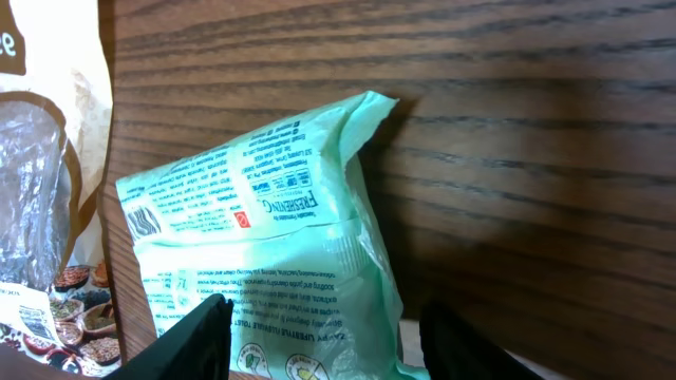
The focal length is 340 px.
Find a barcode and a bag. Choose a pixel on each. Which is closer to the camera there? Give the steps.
Barcode: pixel (142, 222), depth ≈ 12.1 cm
Bag: pixel (55, 82), depth ≈ 15.4 cm
Compare the depths: 12.1 < 15.4
Closer: barcode
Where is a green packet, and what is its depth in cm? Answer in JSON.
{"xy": [251, 223], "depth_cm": 9.3}
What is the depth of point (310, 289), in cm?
8.6
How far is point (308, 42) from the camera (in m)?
0.104
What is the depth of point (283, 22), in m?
0.107
